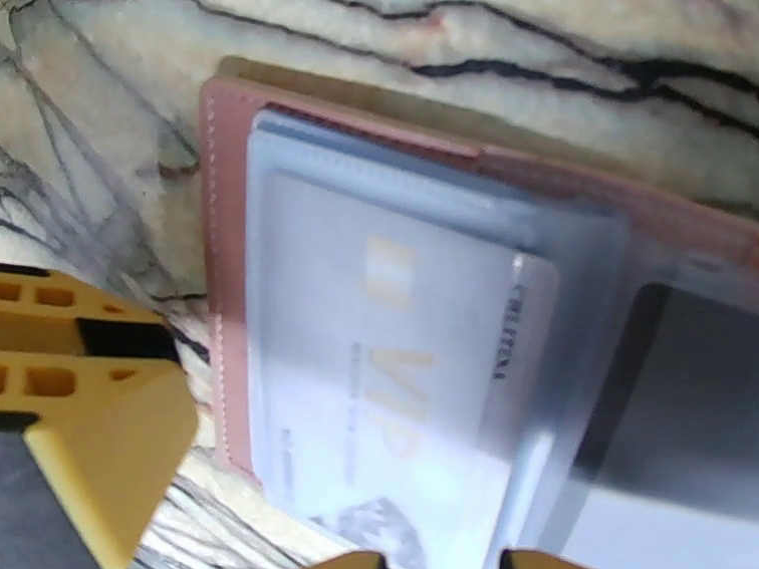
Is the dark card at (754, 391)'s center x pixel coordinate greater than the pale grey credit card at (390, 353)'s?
Yes.
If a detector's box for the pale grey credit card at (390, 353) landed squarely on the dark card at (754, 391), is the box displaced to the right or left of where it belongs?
Right.
